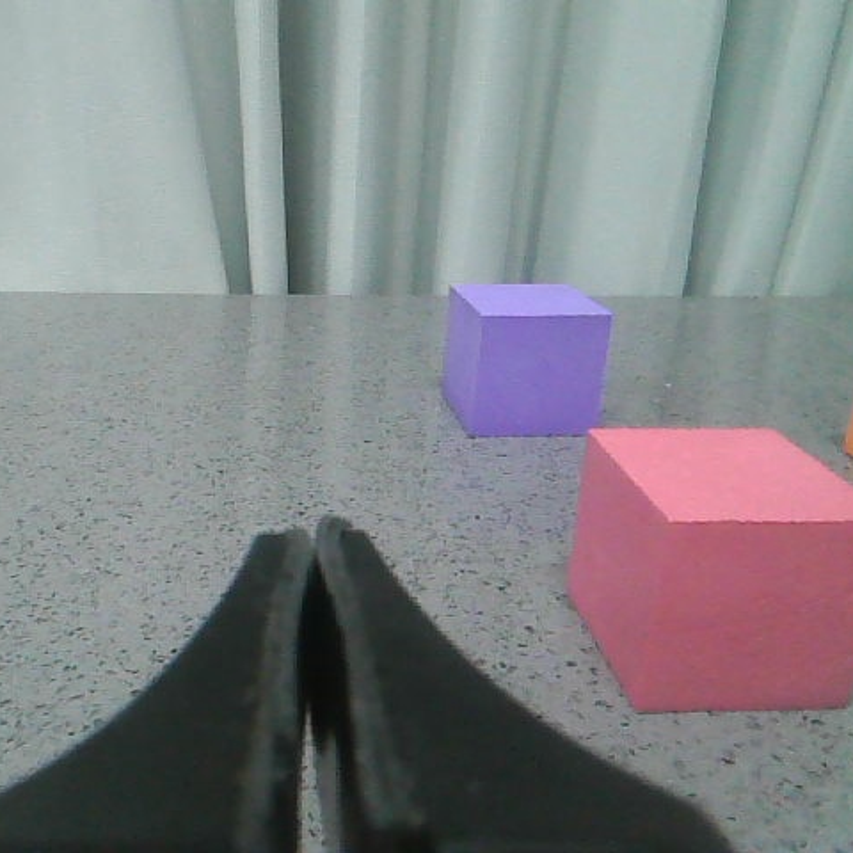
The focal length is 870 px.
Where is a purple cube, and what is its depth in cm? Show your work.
Pixel: (526, 345)
Endpoints: (445, 359), (605, 359)
Span in the image = 605 - 445 = 160 px
Physical span ~ 7.9 cm
Distance from the camera = focal length * physical span / span in the image = 870 * 7.9 / 160 = 43.0 cm
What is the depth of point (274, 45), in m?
0.598
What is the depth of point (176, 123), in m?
0.611
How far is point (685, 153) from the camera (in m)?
0.639
